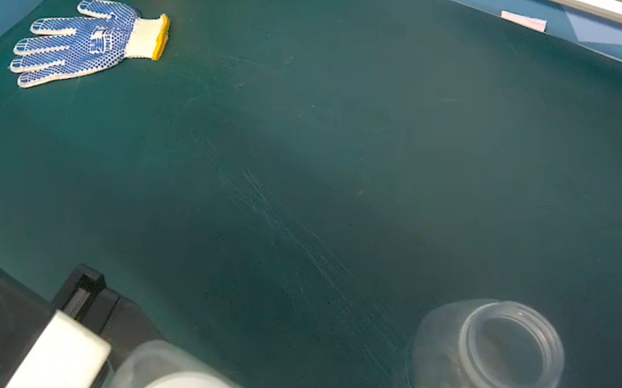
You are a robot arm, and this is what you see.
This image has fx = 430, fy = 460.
The estimated distance from the round bottle near (x=497, y=361) to the point at (x=292, y=37) is 43.3 centimeters.
The estimated distance from the point at (x=66, y=186) to the point at (x=31, y=1) is 35.8 centimeters.
The estimated distance from the point at (x=238, y=288) to the point at (x=259, y=31) is 32.0 centimeters.
The estimated distance from the point at (x=597, y=376) to the point at (x=508, y=132) is 21.1 centimeters.
Looking at the round bottle near (x=497, y=361) and the point at (x=66, y=186), what sits nearer the lens is the round bottle near (x=497, y=361).
Between the point at (x=292, y=37) and the point at (x=508, y=132), the one closer to the camera is the point at (x=508, y=132).
